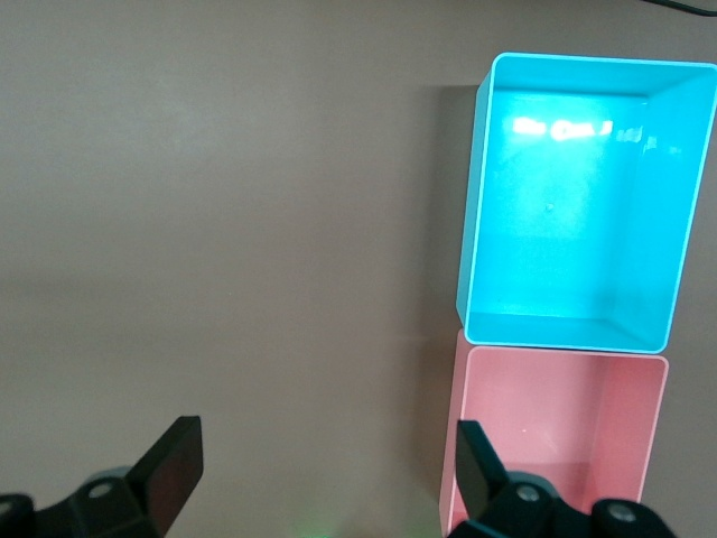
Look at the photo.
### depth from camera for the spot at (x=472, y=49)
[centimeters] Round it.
54 cm

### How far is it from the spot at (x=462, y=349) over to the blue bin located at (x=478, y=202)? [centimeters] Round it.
20 cm

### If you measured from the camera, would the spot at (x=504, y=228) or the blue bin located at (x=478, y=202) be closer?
the blue bin located at (x=478, y=202)

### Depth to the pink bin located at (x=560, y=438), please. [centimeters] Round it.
64 cm

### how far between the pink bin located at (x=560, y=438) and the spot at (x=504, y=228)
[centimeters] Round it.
33 cm

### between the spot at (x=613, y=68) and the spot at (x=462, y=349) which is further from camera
the spot at (x=462, y=349)

